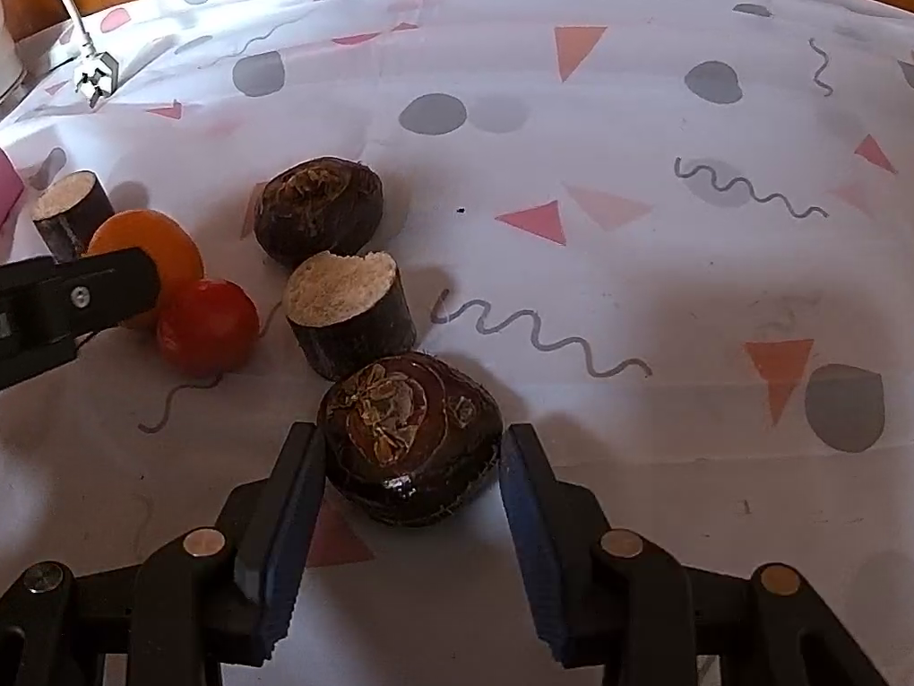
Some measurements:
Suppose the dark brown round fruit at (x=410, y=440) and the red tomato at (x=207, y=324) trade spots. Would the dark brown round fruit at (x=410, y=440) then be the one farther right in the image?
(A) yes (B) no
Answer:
B
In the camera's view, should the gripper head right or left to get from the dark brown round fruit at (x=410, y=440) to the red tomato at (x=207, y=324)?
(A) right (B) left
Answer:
B
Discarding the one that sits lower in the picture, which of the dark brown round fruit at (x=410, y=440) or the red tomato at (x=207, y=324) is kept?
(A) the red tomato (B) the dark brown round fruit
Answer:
A
